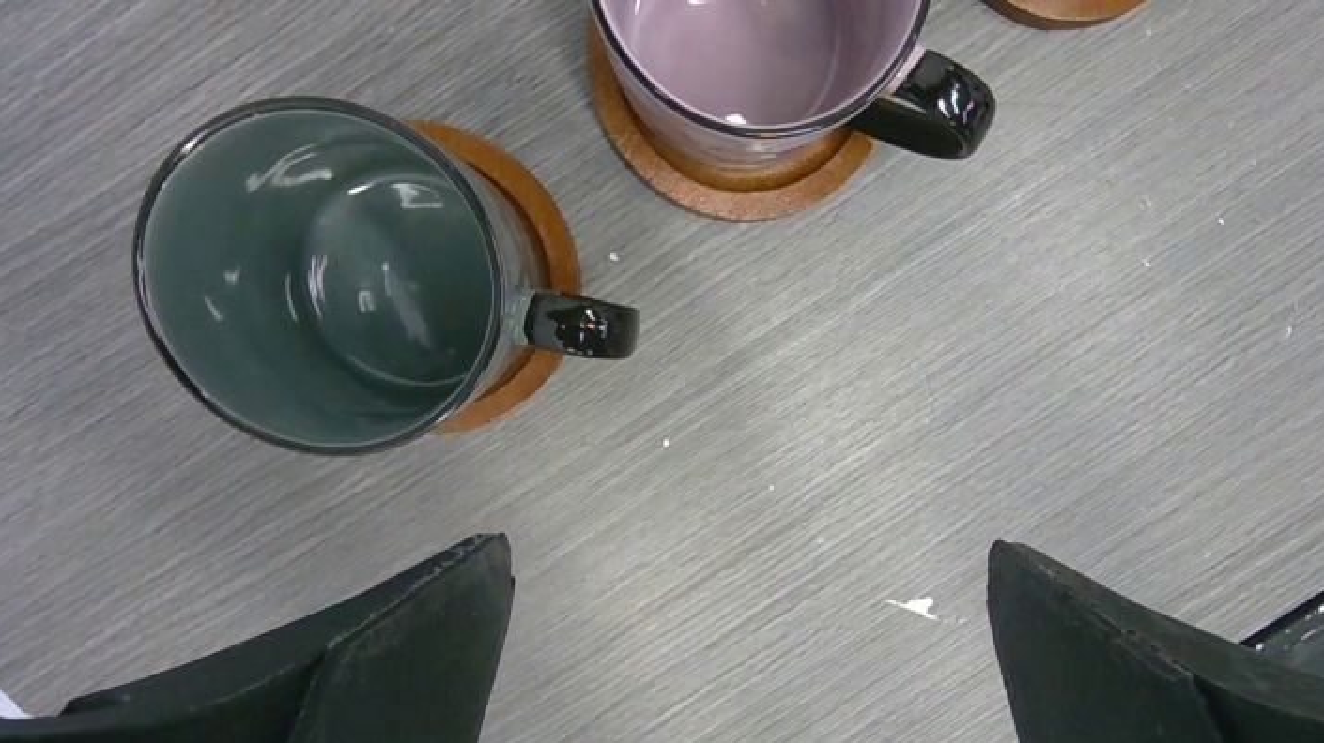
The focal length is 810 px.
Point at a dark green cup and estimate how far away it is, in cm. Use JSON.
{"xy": [342, 299], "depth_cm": 28.1}
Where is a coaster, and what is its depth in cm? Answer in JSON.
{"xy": [740, 196], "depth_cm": 29.1}
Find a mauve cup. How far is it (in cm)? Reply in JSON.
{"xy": [746, 74], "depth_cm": 28.4}
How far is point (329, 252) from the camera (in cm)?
27.6
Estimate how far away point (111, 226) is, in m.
0.283
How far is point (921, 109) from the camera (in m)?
0.226
